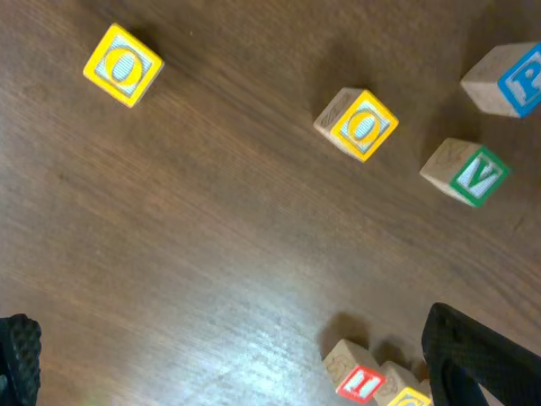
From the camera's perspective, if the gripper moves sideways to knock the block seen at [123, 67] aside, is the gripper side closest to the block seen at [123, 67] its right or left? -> left
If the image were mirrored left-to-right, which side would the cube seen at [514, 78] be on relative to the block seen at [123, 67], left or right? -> left
